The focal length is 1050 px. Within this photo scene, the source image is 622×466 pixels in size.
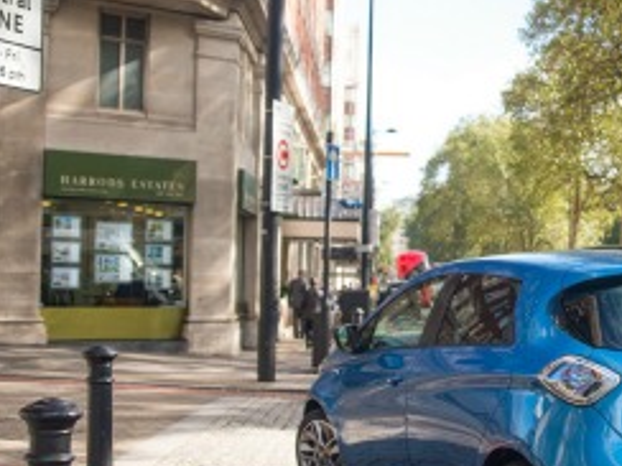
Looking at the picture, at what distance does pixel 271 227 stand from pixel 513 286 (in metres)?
10.0

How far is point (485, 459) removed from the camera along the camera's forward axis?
16.2 ft

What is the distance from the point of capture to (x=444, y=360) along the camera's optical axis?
547cm

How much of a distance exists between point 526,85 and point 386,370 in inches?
1861

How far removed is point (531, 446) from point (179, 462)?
431 centimetres

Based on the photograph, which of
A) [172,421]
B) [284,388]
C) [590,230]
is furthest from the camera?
[590,230]

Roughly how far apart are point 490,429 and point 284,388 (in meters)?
9.37

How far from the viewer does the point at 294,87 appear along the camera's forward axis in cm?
3529

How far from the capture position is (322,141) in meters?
58.7

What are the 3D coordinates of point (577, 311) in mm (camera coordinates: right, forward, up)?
(1223, 4716, -364)

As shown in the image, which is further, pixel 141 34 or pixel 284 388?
pixel 141 34

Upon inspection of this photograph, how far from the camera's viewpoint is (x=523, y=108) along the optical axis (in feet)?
180

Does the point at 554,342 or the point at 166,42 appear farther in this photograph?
the point at 166,42

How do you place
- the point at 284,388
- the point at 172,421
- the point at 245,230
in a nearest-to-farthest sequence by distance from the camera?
the point at 172,421 < the point at 284,388 < the point at 245,230

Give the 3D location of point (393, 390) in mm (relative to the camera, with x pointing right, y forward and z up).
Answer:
(476, 5949, -896)

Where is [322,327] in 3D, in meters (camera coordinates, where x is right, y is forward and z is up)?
(0.21, 17.32, -1.55)

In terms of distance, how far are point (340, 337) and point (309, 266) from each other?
38842 millimetres

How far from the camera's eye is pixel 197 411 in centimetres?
1159

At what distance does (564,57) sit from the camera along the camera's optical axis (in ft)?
111

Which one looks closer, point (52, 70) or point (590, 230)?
point (52, 70)

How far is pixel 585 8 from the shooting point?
30.8 metres

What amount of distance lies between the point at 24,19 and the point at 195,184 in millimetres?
15219

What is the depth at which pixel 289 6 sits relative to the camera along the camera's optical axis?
1309 inches
